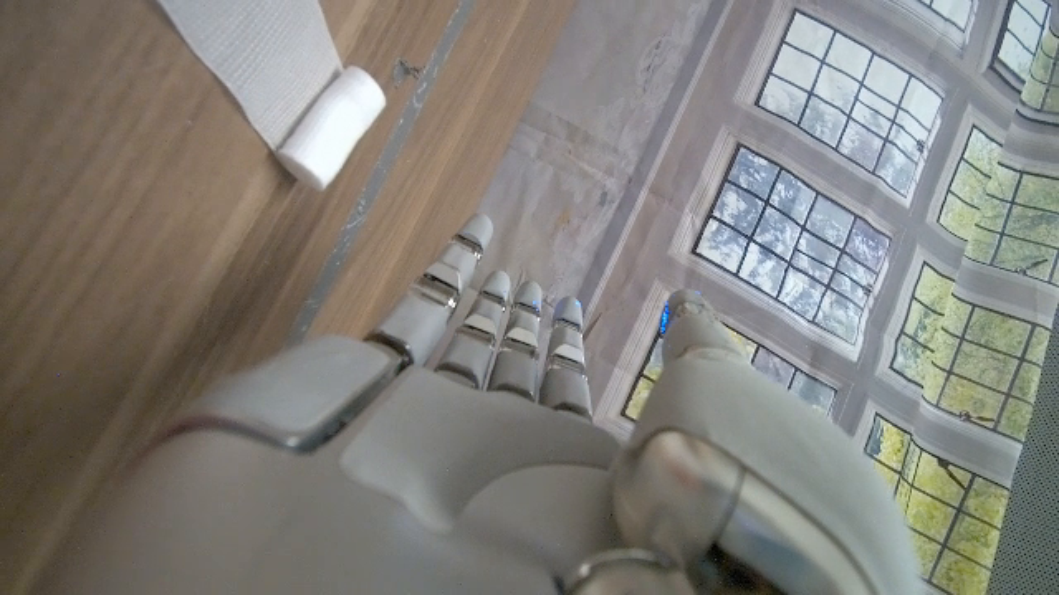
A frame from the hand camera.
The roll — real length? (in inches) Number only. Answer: 2.2
